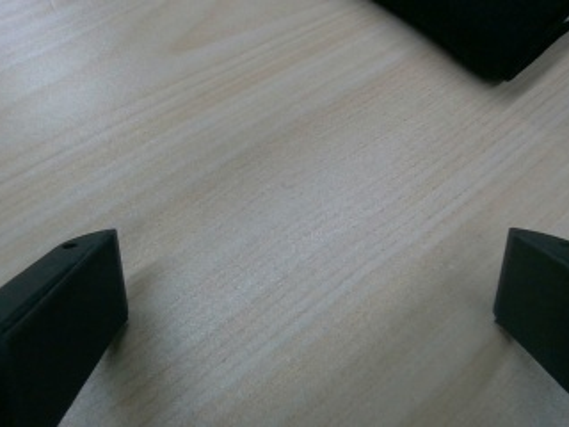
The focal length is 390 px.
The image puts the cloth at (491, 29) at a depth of 13.1 centimeters.
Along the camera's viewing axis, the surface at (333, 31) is 14.9 centimeters out.
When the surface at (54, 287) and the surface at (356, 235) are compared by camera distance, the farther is the surface at (356, 235).
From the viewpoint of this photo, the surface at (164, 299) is 10.1 centimeters away.
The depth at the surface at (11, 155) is 12.0 centimeters.
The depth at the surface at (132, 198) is 11.4 centimeters.
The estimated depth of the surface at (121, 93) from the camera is 13.3 centimeters.
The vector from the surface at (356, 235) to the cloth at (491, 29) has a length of 8.7 centimeters.
